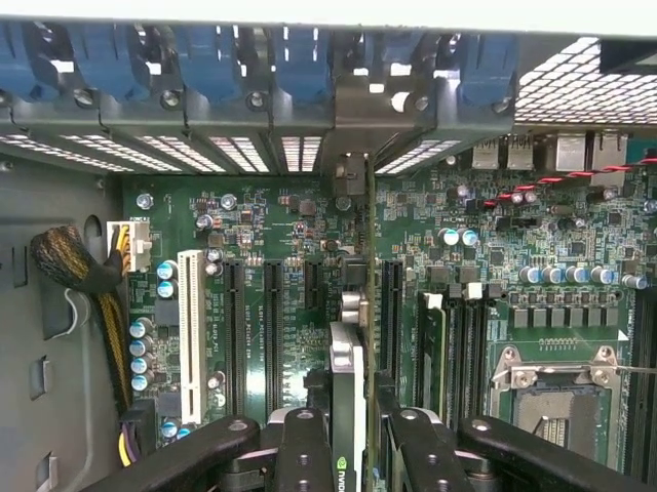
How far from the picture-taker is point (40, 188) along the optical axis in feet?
0.491

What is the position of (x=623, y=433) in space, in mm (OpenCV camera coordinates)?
(172, 106, 232)

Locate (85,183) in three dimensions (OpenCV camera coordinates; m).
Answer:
(-0.109, -0.030, 0.181)

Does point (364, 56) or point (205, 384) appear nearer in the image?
point (364, 56)

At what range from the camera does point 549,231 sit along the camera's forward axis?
0.723ft

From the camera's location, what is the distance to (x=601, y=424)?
0.230 meters

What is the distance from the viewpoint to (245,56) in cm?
9.6

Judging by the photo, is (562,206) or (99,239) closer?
(99,239)

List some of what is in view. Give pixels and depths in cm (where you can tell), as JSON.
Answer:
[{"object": "green motherboard", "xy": [257, 231], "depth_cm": 21.1}, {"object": "thin black gpu card", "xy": [346, 383]}]

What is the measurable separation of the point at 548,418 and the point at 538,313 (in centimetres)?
6.2

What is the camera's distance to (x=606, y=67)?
87mm

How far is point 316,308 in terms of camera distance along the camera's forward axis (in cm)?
21.2

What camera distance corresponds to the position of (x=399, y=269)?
0.691 ft

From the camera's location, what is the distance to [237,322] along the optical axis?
21.2 cm

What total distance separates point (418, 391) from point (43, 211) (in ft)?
0.637

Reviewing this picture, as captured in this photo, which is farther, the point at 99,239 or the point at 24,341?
the point at 99,239

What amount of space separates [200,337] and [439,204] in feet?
0.468
